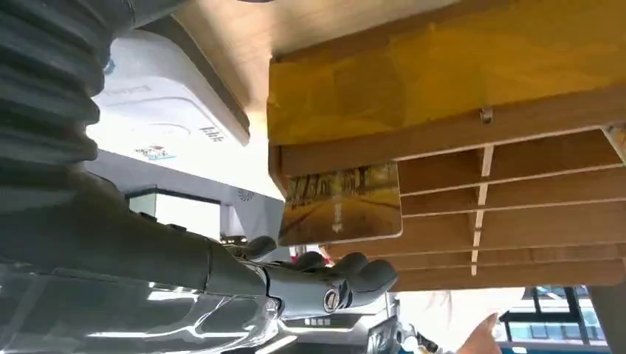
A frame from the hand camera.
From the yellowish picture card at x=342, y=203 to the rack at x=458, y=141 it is 5.8 cm.
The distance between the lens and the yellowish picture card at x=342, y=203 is 14.5 cm.
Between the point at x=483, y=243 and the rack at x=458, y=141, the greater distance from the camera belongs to the point at x=483, y=243.
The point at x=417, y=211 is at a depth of 18.5 cm.
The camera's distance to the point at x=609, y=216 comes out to 19.6 cm.
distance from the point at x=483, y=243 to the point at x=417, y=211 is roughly 6.6 cm
